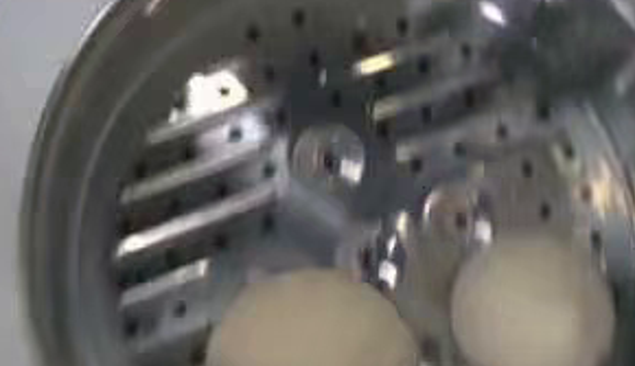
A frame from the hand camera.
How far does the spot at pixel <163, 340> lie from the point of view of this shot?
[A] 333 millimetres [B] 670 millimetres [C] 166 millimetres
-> [A] 333 millimetres
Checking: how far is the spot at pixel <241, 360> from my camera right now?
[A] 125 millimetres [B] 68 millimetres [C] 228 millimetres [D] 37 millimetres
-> [C] 228 millimetres
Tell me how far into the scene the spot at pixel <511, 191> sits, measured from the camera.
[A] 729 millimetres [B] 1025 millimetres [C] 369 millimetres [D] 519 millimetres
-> [C] 369 millimetres
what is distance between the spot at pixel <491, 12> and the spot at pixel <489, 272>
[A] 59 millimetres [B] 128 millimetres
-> [B] 128 millimetres
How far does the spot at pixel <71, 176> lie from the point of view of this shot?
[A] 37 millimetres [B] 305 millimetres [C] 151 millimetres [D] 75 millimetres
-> [B] 305 millimetres
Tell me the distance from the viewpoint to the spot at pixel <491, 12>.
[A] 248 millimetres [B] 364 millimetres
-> [B] 364 millimetres
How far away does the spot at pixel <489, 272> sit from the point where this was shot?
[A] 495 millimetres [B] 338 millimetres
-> [B] 338 millimetres
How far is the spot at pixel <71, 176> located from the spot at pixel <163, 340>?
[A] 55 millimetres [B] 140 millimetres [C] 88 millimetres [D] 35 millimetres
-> [C] 88 millimetres
